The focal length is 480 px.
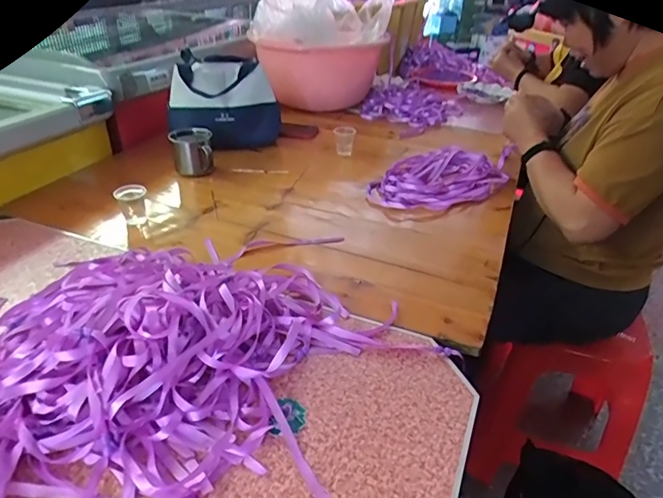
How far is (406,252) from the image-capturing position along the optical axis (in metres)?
0.738

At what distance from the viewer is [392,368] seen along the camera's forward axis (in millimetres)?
547

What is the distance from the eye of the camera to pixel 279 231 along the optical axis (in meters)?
0.799

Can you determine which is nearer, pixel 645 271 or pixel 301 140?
pixel 645 271

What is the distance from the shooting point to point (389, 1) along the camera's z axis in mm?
1431

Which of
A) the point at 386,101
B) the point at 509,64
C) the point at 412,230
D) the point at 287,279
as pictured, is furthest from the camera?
the point at 509,64

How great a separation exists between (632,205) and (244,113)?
78.5 centimetres

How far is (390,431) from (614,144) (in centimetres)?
53.3

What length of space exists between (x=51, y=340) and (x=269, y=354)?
0.728 feet

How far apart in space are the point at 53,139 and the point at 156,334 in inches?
24.63

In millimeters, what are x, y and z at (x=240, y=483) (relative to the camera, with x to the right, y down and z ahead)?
(-82, 210, 426)

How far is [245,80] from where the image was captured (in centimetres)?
105.2

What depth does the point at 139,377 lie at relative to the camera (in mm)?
480

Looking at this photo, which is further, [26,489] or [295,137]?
[295,137]

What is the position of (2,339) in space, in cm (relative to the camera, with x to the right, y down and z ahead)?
(-37.3, 10.2, 54.0)

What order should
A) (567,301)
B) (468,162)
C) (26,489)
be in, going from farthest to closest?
(468,162) > (567,301) > (26,489)

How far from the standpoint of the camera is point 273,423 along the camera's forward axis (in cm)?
47.5

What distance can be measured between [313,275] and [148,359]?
0.290 metres

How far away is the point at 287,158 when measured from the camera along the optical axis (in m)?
1.180

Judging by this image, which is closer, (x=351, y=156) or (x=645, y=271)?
(x=645, y=271)

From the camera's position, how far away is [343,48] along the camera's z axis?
1.385m

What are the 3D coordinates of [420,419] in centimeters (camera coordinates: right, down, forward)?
(9.1, 17.4, 48.7)

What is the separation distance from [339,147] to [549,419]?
1.003 m
